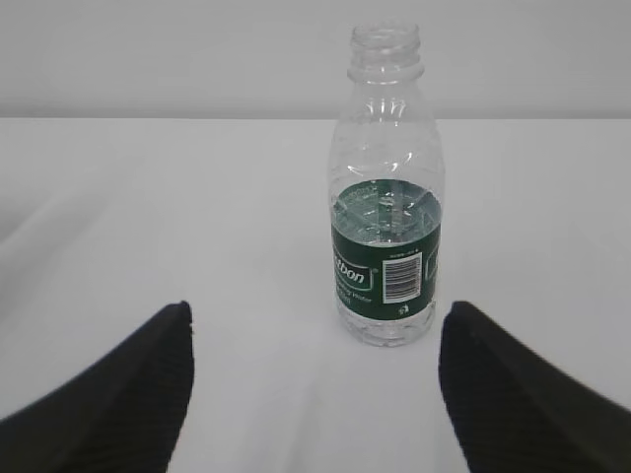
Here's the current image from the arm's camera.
side-to-side offset of the bottle seen at (386, 237) from fingertips
Measure in millimetres.

About 38 mm right.

How far does the camera sit from the bottle seen at (386, 237)? Measure in millimetres.

Depth: 235 mm.

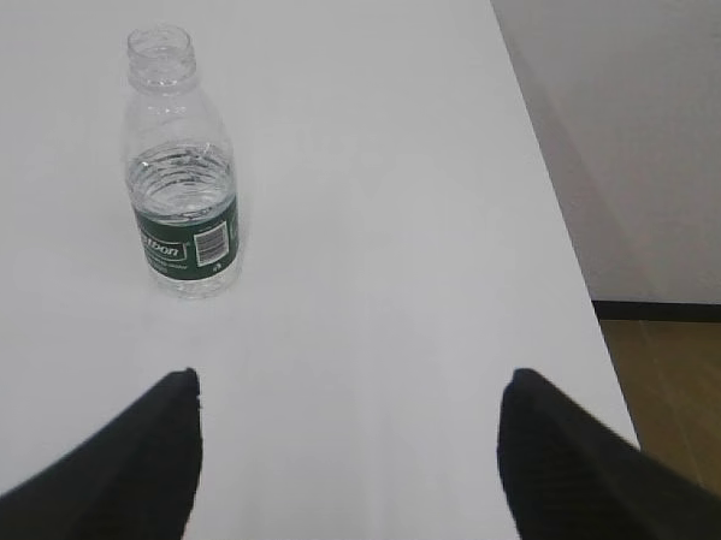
side-to-side offset of the bottle from fingertips
Measure in millimetres.

About 82 mm left.

How far does the camera sit from the bottle? Measure in millimetres.

Depth: 309 mm.

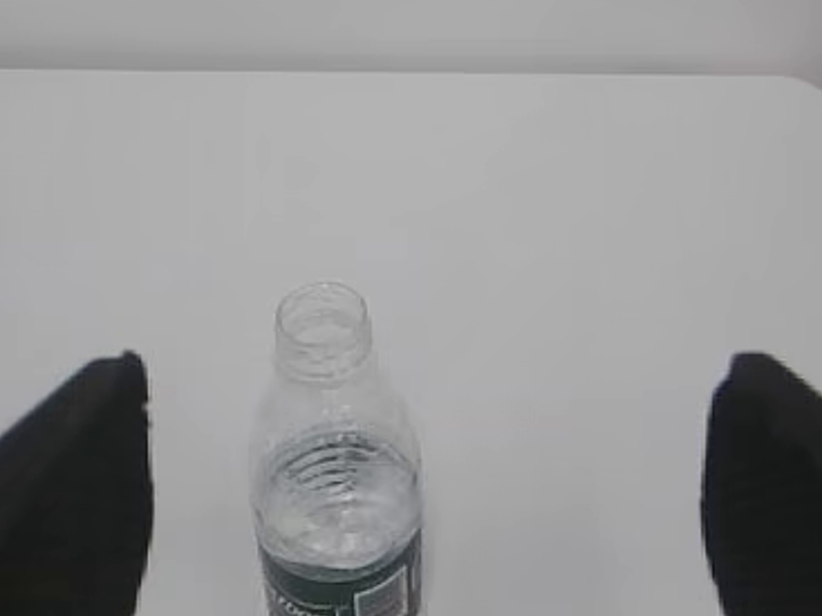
side-to-side offset of the bottle from fingertips
Measure in millimetres.

About 24 mm left.

How far does the camera sit from the bottle? Measure in millimetres.

Depth: 362 mm.

